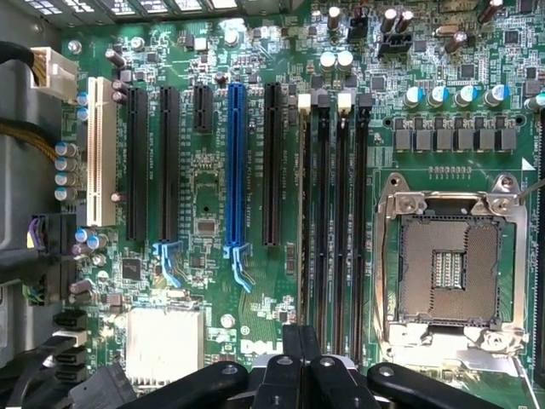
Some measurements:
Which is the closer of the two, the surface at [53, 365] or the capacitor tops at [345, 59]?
the capacitor tops at [345, 59]
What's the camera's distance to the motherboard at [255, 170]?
approximately 19.4 cm
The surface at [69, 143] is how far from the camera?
approximately 20.6 cm
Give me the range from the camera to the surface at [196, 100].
approximately 19.0 cm
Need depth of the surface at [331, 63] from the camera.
approximately 17.9 cm
